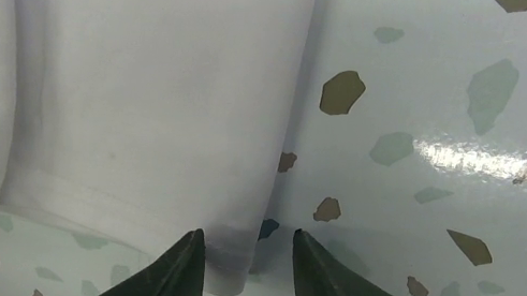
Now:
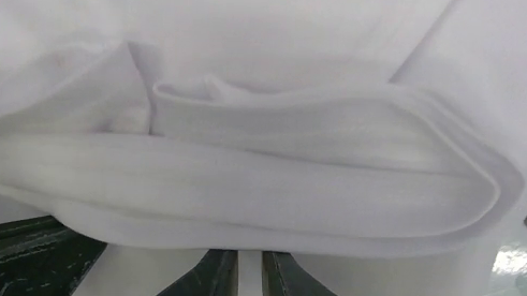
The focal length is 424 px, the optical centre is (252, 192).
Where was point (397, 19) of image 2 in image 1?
out of view
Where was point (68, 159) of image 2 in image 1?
out of view
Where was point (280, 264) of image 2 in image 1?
on the gripper
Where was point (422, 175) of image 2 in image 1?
out of view
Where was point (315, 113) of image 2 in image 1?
out of view
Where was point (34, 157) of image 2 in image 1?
out of view
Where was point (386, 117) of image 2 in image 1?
out of view
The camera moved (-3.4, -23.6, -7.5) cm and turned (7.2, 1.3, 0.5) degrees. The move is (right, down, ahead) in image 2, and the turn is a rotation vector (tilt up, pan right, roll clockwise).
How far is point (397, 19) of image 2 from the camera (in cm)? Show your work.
Same point in image 1: out of view, so can't triangulate
Estimated depth ≈ 14.5 cm
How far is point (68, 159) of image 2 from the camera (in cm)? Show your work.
Same point in image 1: out of view, so can't triangulate
Estimated depth ≈ 14.9 cm
